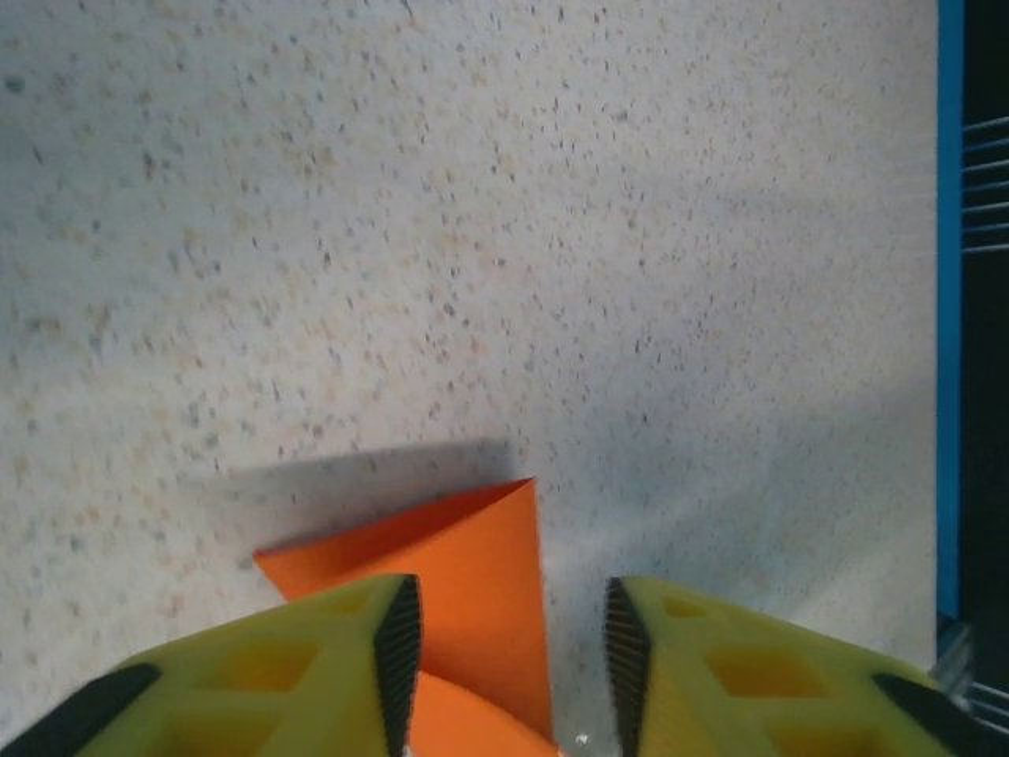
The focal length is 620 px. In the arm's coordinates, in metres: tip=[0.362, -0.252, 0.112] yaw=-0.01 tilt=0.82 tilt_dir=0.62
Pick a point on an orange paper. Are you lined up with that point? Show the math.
Orange paper: pixel (470, 544)
Where the gripper would land if it went straight down: (275, 493)
Error right in the image ≈ 0.059 m
Error up in the image ≈ -0.022 m
Image right, in the arm's axes = (cos(yaw), sin(yaw)) = (cos(-0.01), sin(-0.01)) = (1.000, -0.010)
Image up, in the arm's axes = (-sin(yaw), cos(yaw)) = (0.010, 1.000)
Move = error right × image right + error up × image up = 0.059 × (1.000, -0.010) + (-0.022) × (0.010, 1.000) = (0.059, -0.023) m
Goal = tip + move = (0.362, -0.252) + (0.059, -0.023) = (0.421, -0.275) m
Length of the move = √(0.059² + (-0.023)²) = 0.063 m
Lined up (within 0.02 m)? 0.063 ≥ 0.02, so no
